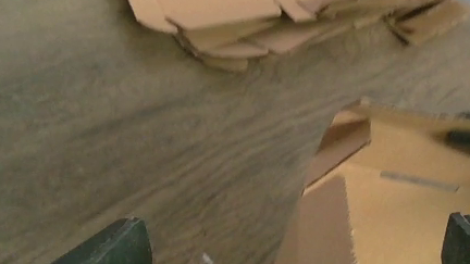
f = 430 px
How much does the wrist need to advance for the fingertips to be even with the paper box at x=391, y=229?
About 12.3cm.
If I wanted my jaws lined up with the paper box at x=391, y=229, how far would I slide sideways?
Right by 5.7cm.
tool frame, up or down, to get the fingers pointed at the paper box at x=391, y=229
Down.
